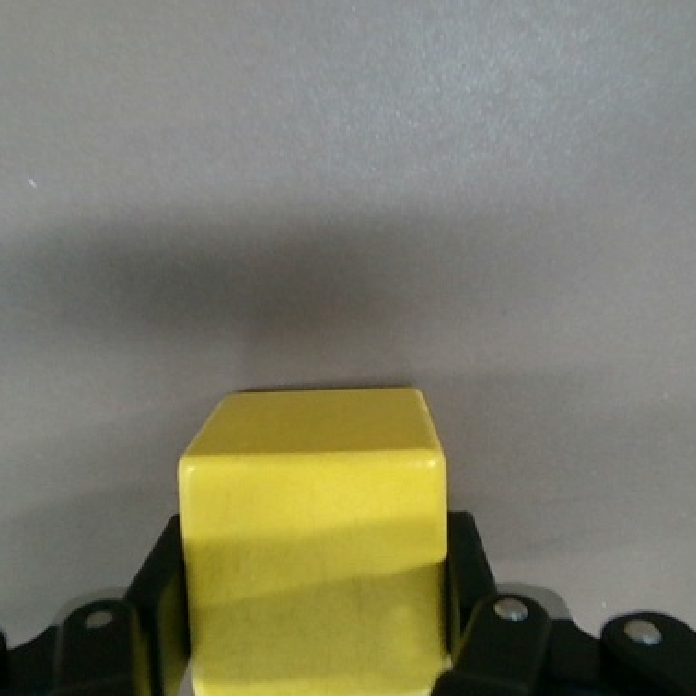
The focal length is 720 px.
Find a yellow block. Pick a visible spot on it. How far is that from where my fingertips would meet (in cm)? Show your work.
Where the fingertips would meet: at (322, 547), depth: about 16.4 cm
Yellow block: at (312, 568), depth: about 13.6 cm
Forward = object depth - fingertip depth = 13.6 - 16.4 = -2.8 cm
Right of the fingertips: about 0.0 cm
Down from the fingertips: about -0.6 cm
Distance = sqrt(forward^2 + right^2 + down^2) = sqrt((-2.8)^2 + 0.0^2 + (-0.6)^2) = 2.9 cm
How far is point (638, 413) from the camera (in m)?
0.181
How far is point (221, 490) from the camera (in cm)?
13.5
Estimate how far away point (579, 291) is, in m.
0.176
